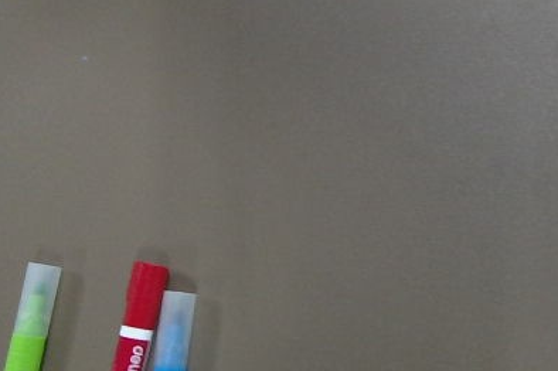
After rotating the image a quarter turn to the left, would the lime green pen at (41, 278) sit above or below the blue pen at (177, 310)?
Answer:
below
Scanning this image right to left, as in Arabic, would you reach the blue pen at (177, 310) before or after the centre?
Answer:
after
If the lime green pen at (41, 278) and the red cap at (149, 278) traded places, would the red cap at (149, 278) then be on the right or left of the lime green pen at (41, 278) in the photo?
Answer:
left
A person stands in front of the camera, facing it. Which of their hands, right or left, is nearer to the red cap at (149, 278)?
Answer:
right
